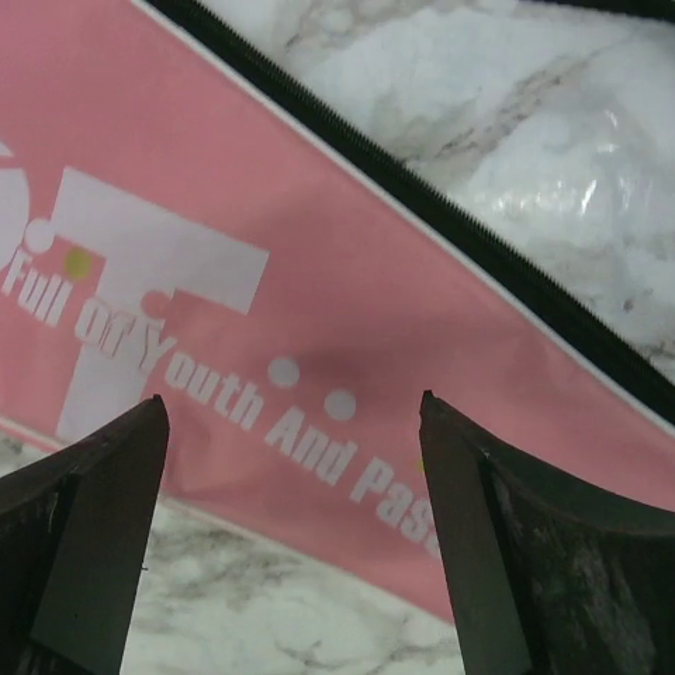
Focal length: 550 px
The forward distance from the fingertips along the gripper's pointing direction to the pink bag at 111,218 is 0.08 metres.
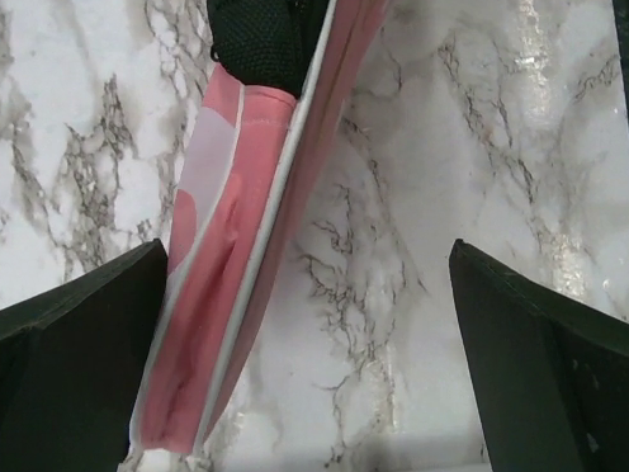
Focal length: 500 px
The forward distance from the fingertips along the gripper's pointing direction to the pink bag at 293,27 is 0.04 metres.
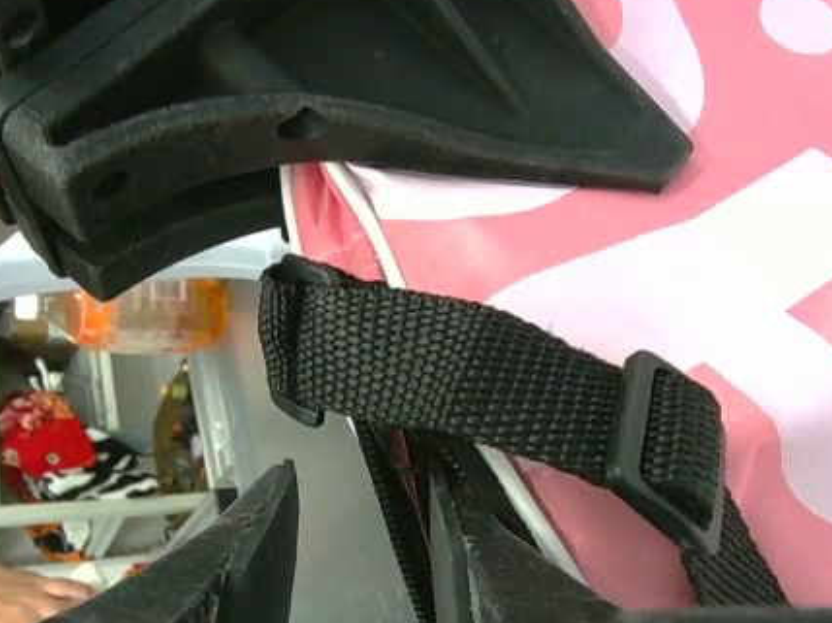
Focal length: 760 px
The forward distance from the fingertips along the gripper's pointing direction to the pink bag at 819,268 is 0.03 metres.
